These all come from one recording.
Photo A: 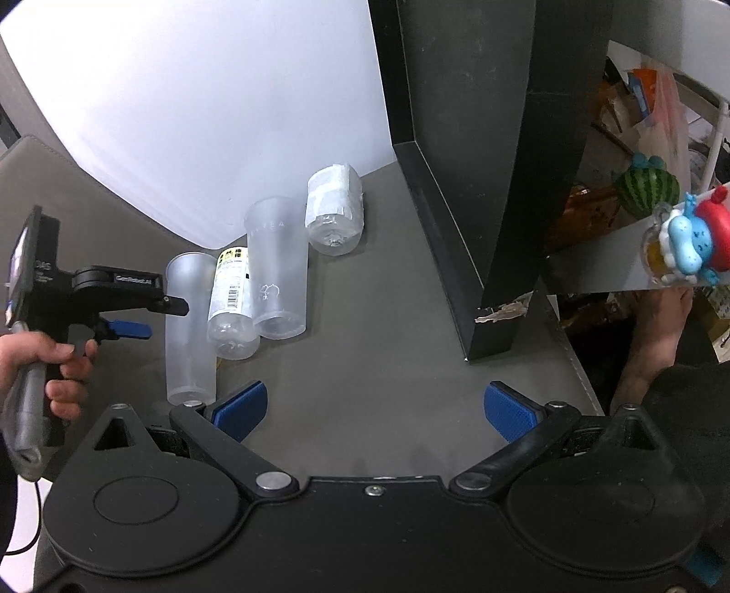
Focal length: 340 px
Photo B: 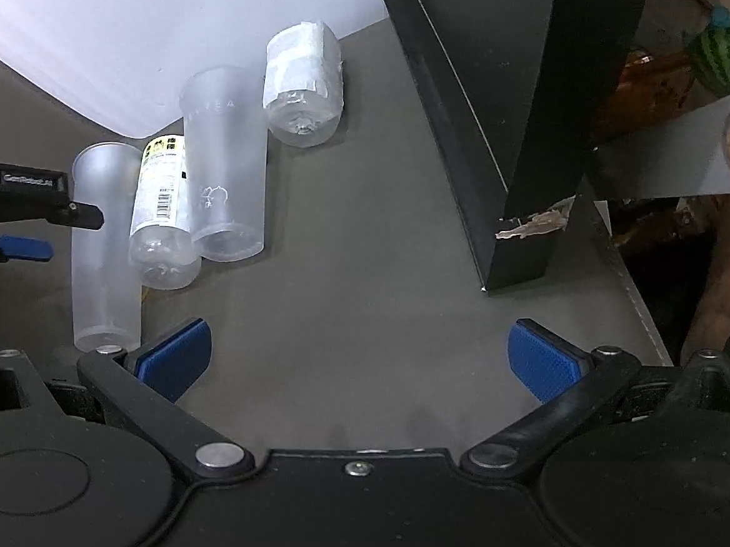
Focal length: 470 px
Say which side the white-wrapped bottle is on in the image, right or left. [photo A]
left

